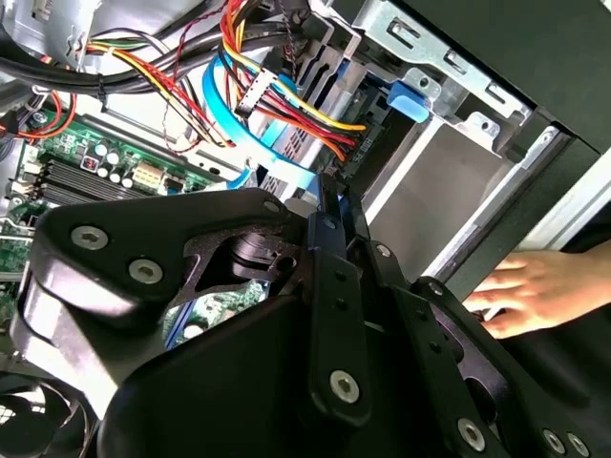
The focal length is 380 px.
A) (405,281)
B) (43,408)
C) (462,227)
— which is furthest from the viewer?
(43,408)

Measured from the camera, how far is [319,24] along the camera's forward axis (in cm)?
23.6

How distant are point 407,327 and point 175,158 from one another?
10.01 inches

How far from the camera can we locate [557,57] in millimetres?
135

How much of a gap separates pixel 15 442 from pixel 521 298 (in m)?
0.468

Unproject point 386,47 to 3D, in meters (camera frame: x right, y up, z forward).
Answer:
(0.028, 0.062, 0.129)

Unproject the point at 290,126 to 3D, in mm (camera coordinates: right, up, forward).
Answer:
(-8, 57, 213)

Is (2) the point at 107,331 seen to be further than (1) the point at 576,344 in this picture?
No

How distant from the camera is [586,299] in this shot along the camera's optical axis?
39.6 cm

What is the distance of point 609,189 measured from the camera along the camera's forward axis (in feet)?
1.290

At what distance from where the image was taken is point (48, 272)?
2.64 inches

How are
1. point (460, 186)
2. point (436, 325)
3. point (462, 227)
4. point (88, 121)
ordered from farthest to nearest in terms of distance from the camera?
point (88, 121)
point (460, 186)
point (462, 227)
point (436, 325)

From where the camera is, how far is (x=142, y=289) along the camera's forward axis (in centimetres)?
6.8

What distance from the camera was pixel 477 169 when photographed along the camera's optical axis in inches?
7.96

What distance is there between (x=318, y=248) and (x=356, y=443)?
0.162ft

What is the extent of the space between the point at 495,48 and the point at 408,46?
1.20 inches

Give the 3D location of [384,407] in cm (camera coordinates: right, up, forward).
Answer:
(1.6, -3.5, 7.3)

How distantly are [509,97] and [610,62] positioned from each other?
3.7 cm

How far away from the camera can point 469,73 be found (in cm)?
13.7

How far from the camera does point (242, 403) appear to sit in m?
0.062

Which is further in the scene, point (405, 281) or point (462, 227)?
point (462, 227)

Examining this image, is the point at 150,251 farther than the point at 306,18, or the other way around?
the point at 306,18
